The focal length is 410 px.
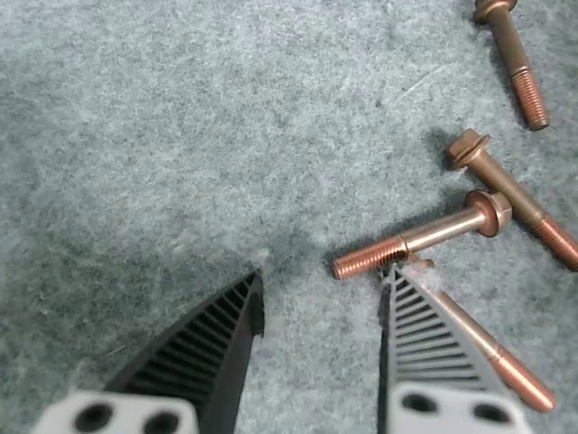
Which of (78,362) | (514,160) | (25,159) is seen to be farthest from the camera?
(514,160)

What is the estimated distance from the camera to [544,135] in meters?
0.20

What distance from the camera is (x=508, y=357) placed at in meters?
0.15

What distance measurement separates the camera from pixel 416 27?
0.694 feet

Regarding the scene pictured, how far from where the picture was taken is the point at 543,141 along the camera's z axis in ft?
0.63

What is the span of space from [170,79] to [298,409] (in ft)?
0.48

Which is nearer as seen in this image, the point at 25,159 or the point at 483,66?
the point at 25,159

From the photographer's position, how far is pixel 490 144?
0.19m

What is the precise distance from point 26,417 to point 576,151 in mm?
250

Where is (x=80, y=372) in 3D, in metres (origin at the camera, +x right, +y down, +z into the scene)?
(-0.072, 0.054, 0.141)

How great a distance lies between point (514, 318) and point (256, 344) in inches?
4.01

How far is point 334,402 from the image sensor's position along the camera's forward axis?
147 millimetres

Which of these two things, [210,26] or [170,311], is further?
[210,26]

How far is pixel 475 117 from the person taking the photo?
0.19 m

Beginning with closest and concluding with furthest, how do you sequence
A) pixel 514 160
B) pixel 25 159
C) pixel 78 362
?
pixel 78 362, pixel 25 159, pixel 514 160

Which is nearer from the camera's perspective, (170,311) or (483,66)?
(170,311)

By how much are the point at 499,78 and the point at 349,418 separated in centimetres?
17.4

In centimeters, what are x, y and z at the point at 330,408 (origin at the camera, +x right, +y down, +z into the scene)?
(1.5, 6.9, 14.6)

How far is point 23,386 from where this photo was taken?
13.8 centimetres

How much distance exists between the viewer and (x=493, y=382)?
0.261 ft

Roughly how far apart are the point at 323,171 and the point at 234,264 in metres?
0.06

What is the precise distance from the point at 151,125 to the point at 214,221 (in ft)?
0.17

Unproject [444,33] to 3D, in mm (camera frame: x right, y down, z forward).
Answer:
(80, -94, 212)
